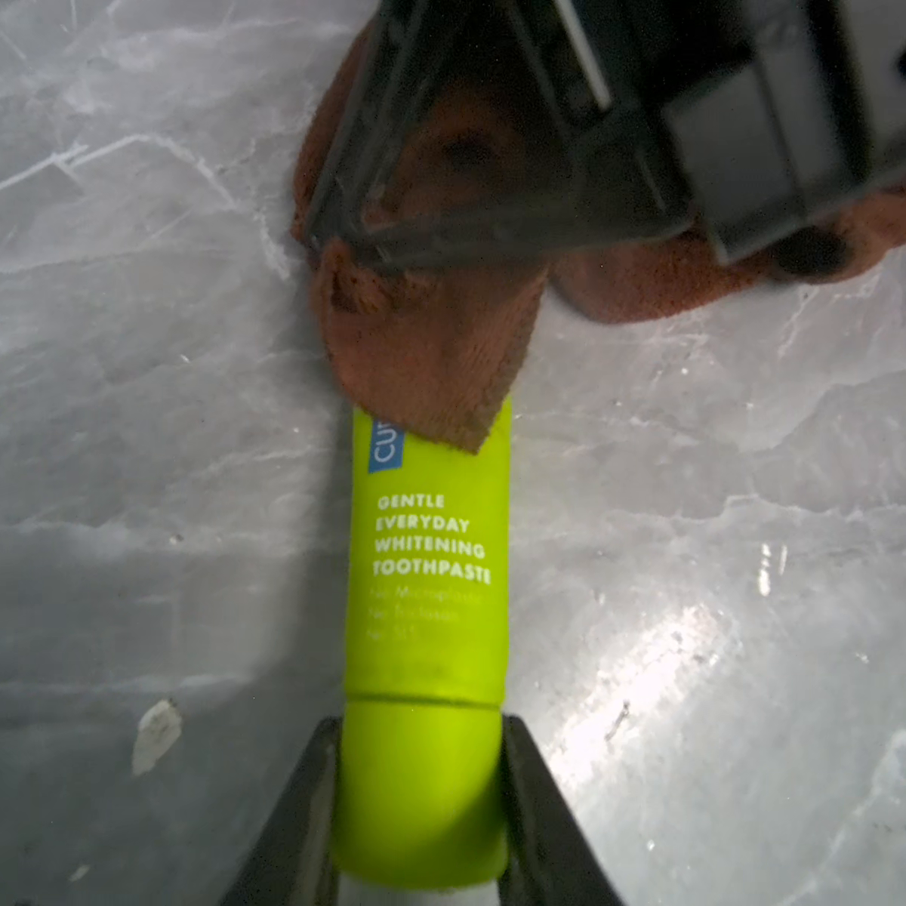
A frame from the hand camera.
hand move to the green toothpaste tube at (431, 565): left: 0 millimetres; up: 29 millimetres; forward: 12 millimetres
